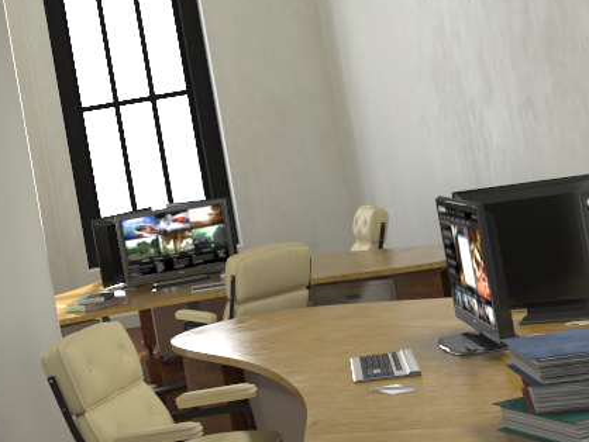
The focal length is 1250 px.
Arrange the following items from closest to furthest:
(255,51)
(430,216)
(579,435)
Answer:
(579,435), (430,216), (255,51)

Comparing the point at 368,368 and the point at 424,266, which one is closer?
the point at 368,368

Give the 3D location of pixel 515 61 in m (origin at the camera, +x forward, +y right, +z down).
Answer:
(9.00, 1.43, -1.08)

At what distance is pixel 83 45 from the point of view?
2033 cm

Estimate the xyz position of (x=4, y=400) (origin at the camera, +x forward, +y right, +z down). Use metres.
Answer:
(6.04, -1.40, 0.89)

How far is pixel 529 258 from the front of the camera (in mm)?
5419

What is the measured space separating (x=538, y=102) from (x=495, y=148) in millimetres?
865

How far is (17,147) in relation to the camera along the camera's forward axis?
6104 mm

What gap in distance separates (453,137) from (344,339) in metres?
4.99

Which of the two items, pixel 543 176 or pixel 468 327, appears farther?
pixel 543 176

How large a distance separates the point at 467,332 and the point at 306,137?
8.09 m

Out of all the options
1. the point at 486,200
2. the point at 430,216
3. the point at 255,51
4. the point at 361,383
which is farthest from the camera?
the point at 255,51

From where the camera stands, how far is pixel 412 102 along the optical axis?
36.2 ft

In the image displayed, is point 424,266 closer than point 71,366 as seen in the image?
No

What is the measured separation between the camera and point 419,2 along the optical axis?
10.5 m

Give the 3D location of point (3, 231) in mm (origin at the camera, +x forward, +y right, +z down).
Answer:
(6011, -1401, 58)

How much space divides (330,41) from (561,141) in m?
4.74

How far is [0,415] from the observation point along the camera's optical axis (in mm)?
6046

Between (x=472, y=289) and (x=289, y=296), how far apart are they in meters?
2.89

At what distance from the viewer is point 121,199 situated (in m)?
20.6

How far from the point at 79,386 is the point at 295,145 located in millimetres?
8678

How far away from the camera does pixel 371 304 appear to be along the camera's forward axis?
6567mm

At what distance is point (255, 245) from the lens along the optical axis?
515 inches
